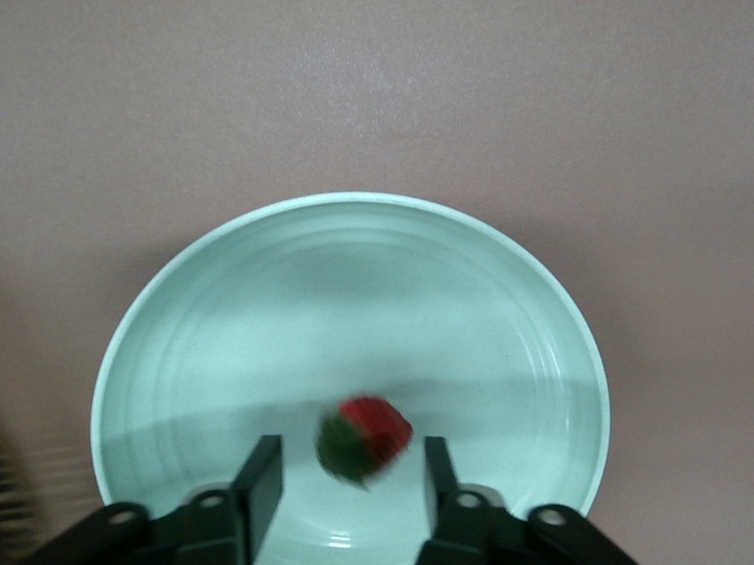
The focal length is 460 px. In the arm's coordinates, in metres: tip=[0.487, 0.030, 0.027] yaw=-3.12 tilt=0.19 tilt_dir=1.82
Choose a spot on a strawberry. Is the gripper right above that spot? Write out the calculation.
Strawberry: at (365, 434)
Going straight down, the gripper lands at: (352, 448)
Error right in the image ≈ 0.006 m
Error up in the image ≈ 0.004 m
Image right, in the arm's axes = (cos(yaw), sin(yaw)) = (cos(-3.12), sin(-3.12)) = (-1.000, -0.022)
Image up, in the arm's axes = (-sin(yaw), cos(yaw)) = (0.022, -1.000)
Move = error right · image right + error up · image up = 0.006 · (-1.000, -0.022) + 0.004 · (0.022, -1.000) = (-0.006, -0.004) m
Target = tip + move = (0.487, 0.030) + (-0.006, -0.004) = (0.481, 0.026) m
Length of the move = √((-0.006)² + (-0.004)²) = 0.007 m
Lined up (within 0.02 m)? 0.007 < 0.02, so yes
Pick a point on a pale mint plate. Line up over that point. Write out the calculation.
Pale mint plate: at (321, 299)
Going straight down, the gripper lands at: (352, 448)
Error right in the image ≈ -0.011 m
Error up in the image ≈ 0.051 m
Image right, in the arm's axes = (cos(yaw), sin(yaw)) = (cos(-3.12), sin(-3.12)) = (-1.000, -0.022)
Image up, in the arm's axes = (-sin(yaw), cos(yaw)) = (0.022, -1.000)
Move = error right · image right + error up · image up = -0.011 · (-1.000, -0.022) + 0.051 · (0.022, -1.000) = (0.012, -0.051) m
Target = tip + move = (0.487, 0.030) + (0.012, -0.051) = (0.499, -0.021) m
Length of the move = √(0.012² + (-0.051)²) = 0.052 m
Lined up before moving (within 0.02 m)? 0.052 ≥ 0.02, so no
